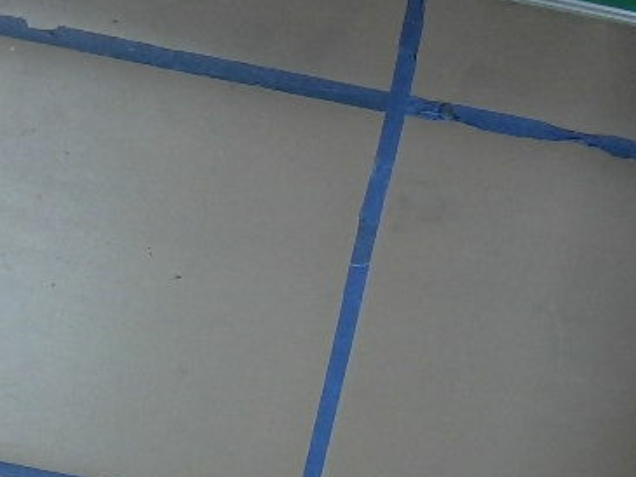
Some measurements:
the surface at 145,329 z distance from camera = 43.7 cm
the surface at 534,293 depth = 44.1 cm
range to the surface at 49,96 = 41.8 cm
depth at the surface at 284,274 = 43.5 cm
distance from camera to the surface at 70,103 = 41.9 cm
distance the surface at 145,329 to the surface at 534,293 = 21.2 cm
